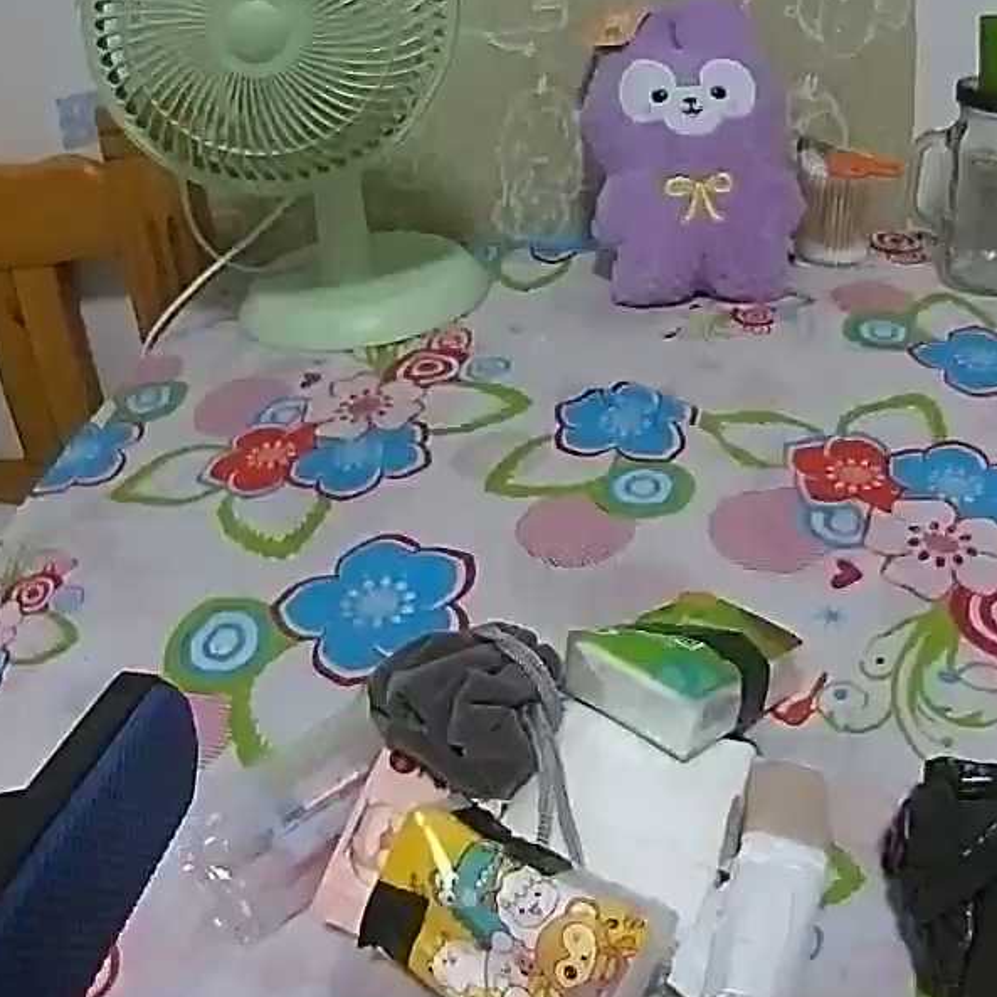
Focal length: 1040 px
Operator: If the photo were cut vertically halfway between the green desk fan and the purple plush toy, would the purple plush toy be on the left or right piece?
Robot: right
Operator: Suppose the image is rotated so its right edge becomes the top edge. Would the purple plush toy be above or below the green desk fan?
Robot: above
